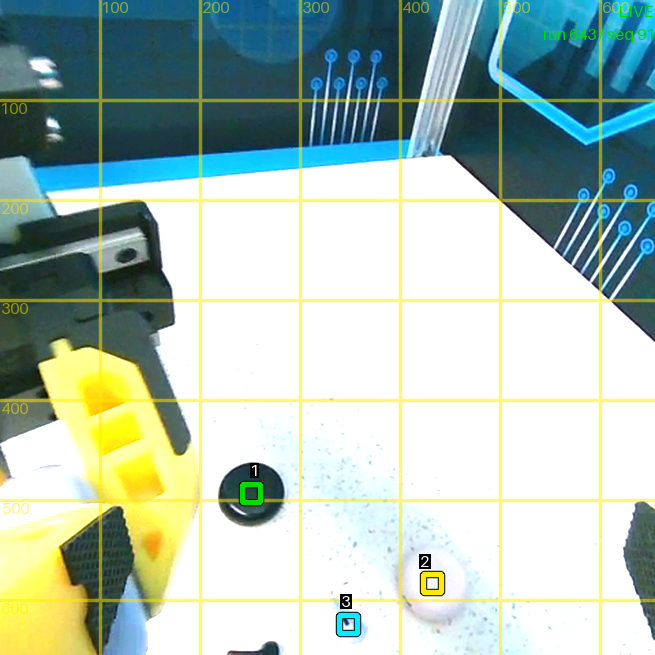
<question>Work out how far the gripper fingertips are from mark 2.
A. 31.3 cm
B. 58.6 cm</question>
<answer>A. 31.3 cm</answer>
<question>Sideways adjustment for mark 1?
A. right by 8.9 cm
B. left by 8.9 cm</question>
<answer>B. left by 8.9 cm</answer>
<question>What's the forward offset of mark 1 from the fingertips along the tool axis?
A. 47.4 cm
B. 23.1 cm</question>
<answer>B. 23.1 cm</answer>
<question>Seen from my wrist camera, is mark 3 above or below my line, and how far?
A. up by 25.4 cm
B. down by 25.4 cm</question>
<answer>B. down by 25.4 cm</answer>
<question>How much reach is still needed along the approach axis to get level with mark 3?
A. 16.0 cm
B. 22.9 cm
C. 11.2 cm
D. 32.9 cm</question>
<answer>A. 16.0 cm</answer>
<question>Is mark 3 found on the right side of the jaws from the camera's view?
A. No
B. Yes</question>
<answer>A. No</answer>
